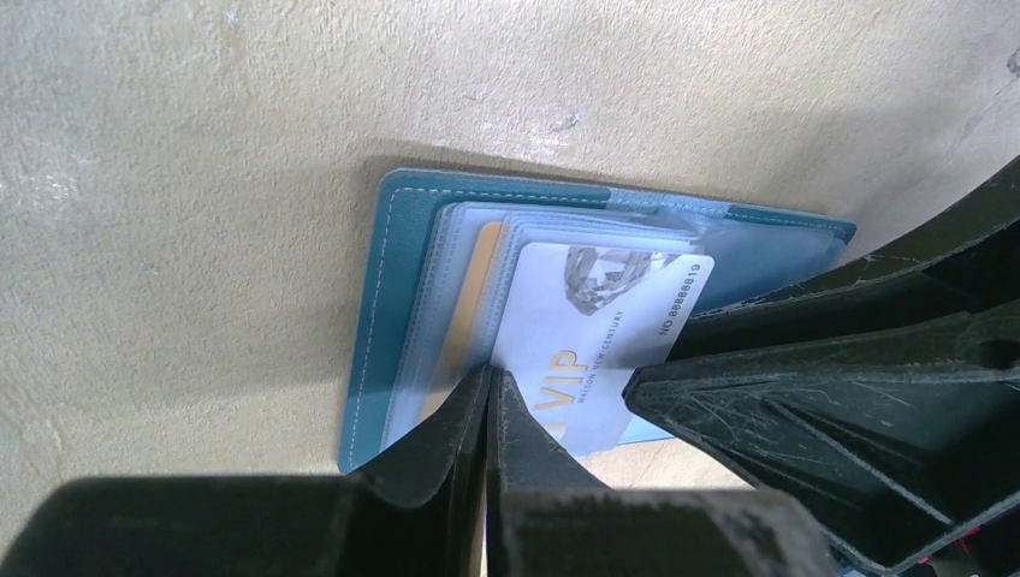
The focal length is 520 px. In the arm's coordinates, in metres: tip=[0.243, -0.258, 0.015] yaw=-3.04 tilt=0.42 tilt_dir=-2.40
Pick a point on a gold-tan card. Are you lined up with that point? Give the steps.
Gold-tan card: pixel (479, 281)
Spot straight below the gripper: (480, 355)
Gap right in the image ≈ -0.003 m
Gap up in the image ≈ 0.034 m
Image right, in the arm's axes = (cos(yaw), sin(yaw)) = (cos(-3.04), sin(-3.04)) = (-0.995, -0.101)
Image up, in the arm's axes = (-sin(yaw), cos(yaw)) = (0.101, -0.995)
Move = gap right × image right + gap up × image up = -0.003 × (-0.995, -0.101) + 0.034 × (0.101, -0.995) = (0.006, -0.034) m
Target = tip + move = (0.243, -0.258) + (0.006, -0.034) = (0.249, -0.292) m
Length of the move = √(0.006² + (-0.034)²) = 0.035 m
Lined up (within 0.02 m)? 0.035 ≥ 0.02, so no
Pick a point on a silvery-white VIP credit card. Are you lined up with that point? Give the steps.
Silvery-white VIP credit card: pixel (602, 325)
Spot straight below the gripper: (480, 355)
Gap right in the image ≈ 0.032 m
Gap up in the image ≈ 0.015 m
Image right, in the arm's axes = (cos(yaw), sin(yaw)) = (cos(-3.04), sin(-3.04)) = (-0.995, -0.101)
Image up, in the arm's axes = (-sin(yaw), cos(yaw)) = (0.101, -0.995)
Move = gap right × image right + gap up × image up = 0.032 × (-0.995, -0.101) + 0.015 × (0.101, -0.995) = (-0.030, -0.018) m
Target = tip + move = (0.243, -0.258) + (-0.030, -0.018) = (0.213, -0.276) m
Length of the move = √((-0.030)² + (-0.018)²) = 0.035 m
Lined up (within 0.02 m)? 0.035 ≥ 0.02, so no
